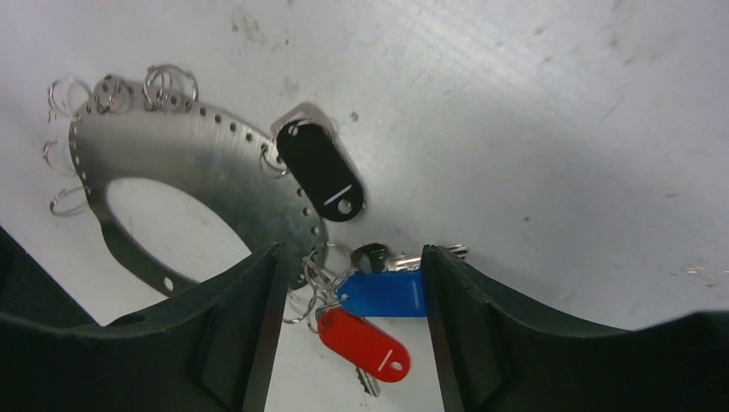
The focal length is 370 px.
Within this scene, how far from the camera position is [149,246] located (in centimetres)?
22.2

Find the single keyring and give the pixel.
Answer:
[271,173]

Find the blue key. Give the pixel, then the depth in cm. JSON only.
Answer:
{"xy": [382, 293], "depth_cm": 17.1}

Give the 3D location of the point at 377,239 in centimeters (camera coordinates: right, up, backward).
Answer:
(0.7, -1.6, -16.9)

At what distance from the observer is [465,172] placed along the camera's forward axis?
15.0 centimetres

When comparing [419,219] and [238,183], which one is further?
[238,183]

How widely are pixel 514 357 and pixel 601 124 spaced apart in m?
0.10

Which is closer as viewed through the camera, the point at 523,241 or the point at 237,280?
the point at 237,280

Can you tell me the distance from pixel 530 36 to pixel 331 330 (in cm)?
15.3

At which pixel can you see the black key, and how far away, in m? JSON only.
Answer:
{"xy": [320, 172], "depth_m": 0.163}

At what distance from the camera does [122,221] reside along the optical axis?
0.739 ft

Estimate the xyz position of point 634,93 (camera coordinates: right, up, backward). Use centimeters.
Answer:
(9.3, 3.8, -12.5)

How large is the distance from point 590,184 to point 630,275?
0.04 metres

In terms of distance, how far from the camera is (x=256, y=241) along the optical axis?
0.19 m

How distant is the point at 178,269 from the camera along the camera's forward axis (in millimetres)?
218

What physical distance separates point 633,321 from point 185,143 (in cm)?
21.8

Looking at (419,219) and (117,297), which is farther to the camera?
(117,297)

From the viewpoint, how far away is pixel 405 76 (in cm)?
15.0

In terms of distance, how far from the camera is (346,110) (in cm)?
16.2

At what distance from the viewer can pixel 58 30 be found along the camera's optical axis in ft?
0.69
